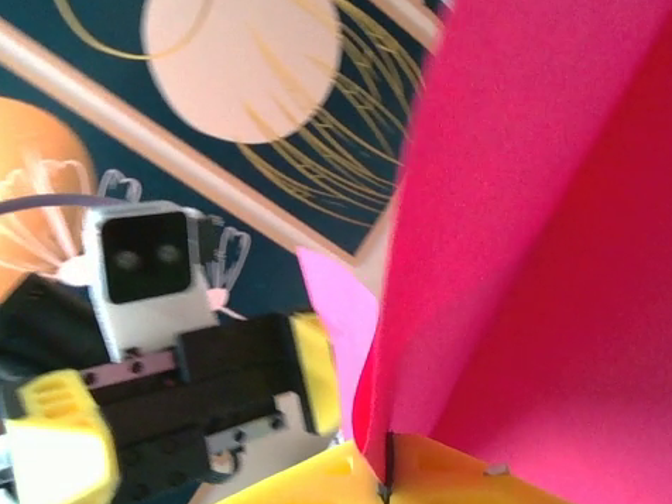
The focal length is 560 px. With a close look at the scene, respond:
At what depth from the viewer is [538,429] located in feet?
0.435

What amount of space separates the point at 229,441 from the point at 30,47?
633mm

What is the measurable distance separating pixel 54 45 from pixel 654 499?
78.4 cm

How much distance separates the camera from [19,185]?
717mm

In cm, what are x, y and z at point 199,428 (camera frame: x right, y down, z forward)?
(-6.4, 8.3, 26.6)

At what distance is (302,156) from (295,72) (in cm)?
11.2

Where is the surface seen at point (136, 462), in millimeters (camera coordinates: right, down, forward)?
(-87, 92, 247)

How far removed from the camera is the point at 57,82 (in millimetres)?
714

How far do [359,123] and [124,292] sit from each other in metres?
0.583

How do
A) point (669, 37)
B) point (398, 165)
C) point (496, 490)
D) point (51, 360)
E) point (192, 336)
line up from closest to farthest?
1. point (496, 490)
2. point (669, 37)
3. point (192, 336)
4. point (51, 360)
5. point (398, 165)

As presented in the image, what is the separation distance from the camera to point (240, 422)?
0.285 m

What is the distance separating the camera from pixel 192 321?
282 millimetres

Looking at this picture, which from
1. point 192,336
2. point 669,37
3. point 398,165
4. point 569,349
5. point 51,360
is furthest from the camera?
point 398,165

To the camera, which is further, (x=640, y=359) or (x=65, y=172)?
(x=65, y=172)

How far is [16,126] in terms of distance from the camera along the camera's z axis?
710mm

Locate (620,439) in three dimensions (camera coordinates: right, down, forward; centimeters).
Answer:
(6.8, 4.5, 12.6)

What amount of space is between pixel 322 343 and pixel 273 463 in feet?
1.991

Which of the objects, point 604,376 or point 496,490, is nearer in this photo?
point 496,490

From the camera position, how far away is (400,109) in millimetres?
798

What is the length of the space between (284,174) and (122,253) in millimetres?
538

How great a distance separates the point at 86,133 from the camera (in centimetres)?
72.7

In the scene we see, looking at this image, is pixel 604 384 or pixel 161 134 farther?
pixel 161 134

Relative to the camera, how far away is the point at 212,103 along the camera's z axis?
2.474 feet
